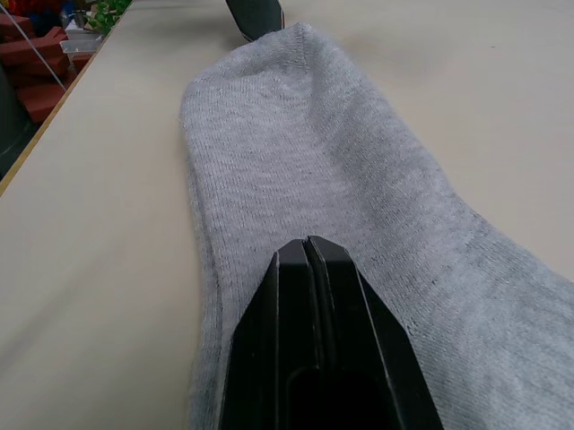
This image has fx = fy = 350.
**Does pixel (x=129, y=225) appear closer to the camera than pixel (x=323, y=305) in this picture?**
No

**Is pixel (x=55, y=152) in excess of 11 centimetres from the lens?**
Yes

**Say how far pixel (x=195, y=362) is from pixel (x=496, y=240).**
8.5 centimetres

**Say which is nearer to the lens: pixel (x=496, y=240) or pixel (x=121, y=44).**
Pixel (x=496, y=240)

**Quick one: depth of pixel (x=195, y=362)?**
8.2 centimetres

